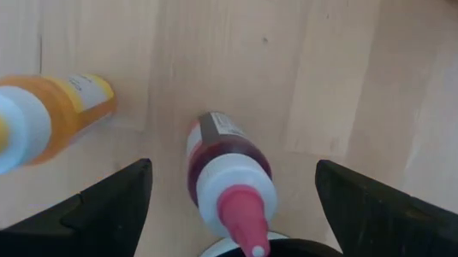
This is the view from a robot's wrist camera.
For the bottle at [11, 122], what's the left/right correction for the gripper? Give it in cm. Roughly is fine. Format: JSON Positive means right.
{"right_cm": -7}
